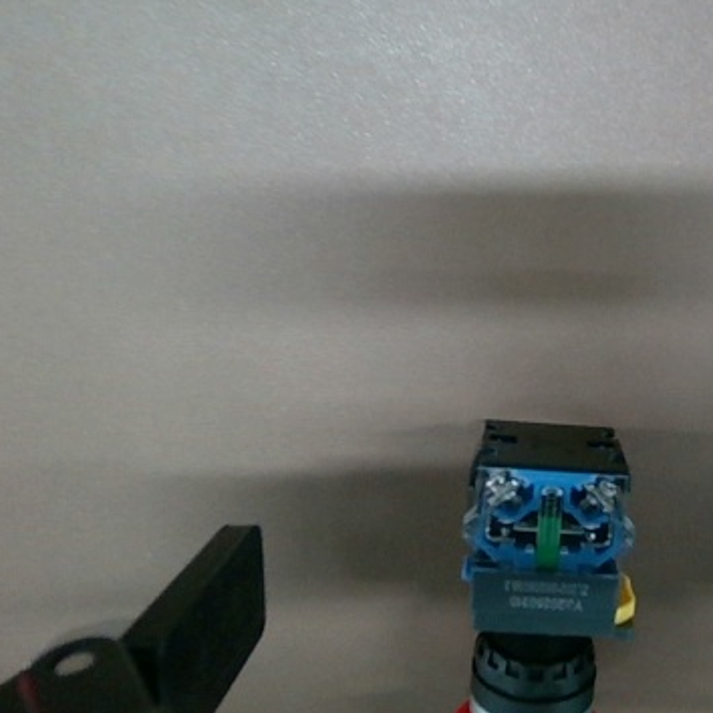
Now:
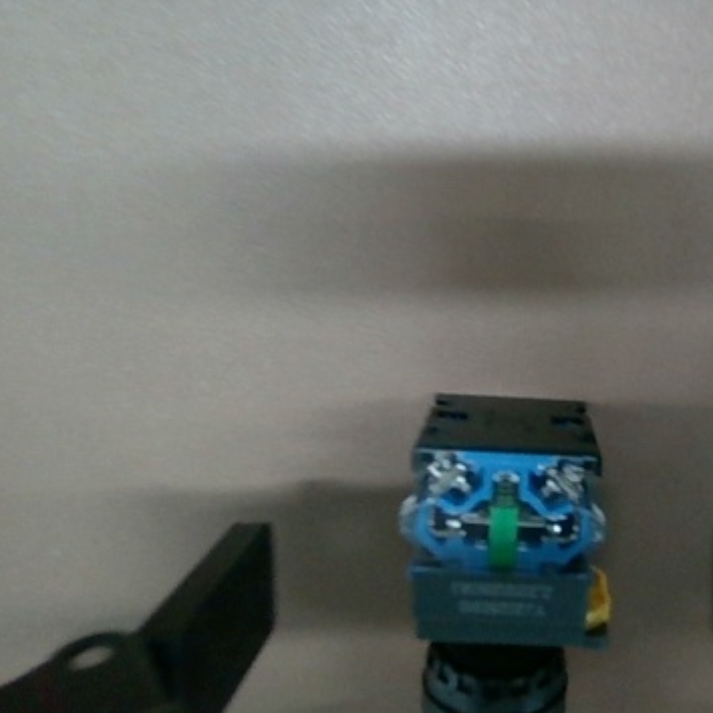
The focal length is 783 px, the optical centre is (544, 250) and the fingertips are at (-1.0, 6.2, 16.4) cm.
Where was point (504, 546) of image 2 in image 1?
[549, 550]
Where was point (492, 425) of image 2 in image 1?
[538, 448]
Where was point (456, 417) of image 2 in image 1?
[506, 440]
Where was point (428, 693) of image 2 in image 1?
[477, 677]
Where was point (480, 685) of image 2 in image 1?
[525, 670]
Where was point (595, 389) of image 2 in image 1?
[621, 416]
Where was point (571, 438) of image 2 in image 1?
[604, 459]
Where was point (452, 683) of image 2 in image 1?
[500, 668]
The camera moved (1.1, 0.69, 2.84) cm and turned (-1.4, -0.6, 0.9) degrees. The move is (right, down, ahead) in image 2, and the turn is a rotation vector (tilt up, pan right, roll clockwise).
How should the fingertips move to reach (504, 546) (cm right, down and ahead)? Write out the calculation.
Match in image 1: (549, 550)
Lens distortion: small
Without the rotation = (549, 550) rotated by (1.4, 0.6, -0.9) degrees = (562, 528)
Shift in x = 562 - 504 = 58 px
Pixels from centre = 562 - 544 = 18 px
Depth = (focal length · move right - pixels from centre · move ahead) / shift = (783 · 1.1 - 18 · 2.84) / 58 = (861.3 - 51.12) / 58 = 810.18 / 58 = 14.0 cm
Right of the camera = (x - centre x) · depth / focal length = (504 - 544) · 14.0 / 783 = -0.7 cm
Down from the camera = (y - centre y) · depth / focal length = (546 - 250) · 14.0 / 783 = 5.3 cm
From the fingertips = (right, down, depth) - fingertips = (-0.7, 5.3, 14.0) - (-1.0, 6.2, 16.4) = (0.3, -0.9, -2.4) cm
Between the fingers? maybe
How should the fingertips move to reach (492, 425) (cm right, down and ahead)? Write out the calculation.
Match in image 1: (538, 448)
Lens distortion: small
Without the rotation = (538, 448) rotated by (1.4, 0.6, -0.9) degrees = (549, 428)
Shift in x = 549 - 492 = 57 px
Pixels from centre = 549 - 544 = 5 px
Depth = (focal length · move right - pixels from centre · move ahead) / shift = (783 · 1.1 - 5 · 2.84) / 57 = (861.3 - 14.2) / 57 = 847.1 / 57 = 14.9 cm
Right of the camera = (x - centre x) · depth / focal length = (492 - 544) · 14.9 / 783 = -1.0 cm
Down from the camera = (y - centre y) · depth / focal length = (425 - 250) · 14.9 / 783 = 3.3 cm
From the fingertips = (right, down, depth) - fingertips = (-1.0, 3.3, 14.9) - (-1.0, 6.2, 16.4) = (0.0, -2.9, -1.5) cm
Between the fingers? no
